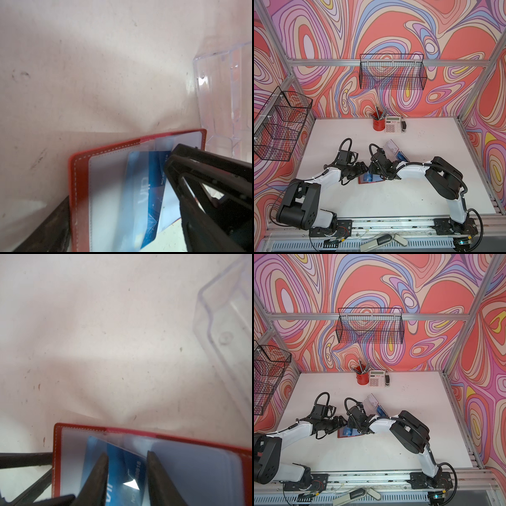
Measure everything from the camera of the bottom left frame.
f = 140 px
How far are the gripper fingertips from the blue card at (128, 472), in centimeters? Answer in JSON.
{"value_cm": 1.6}
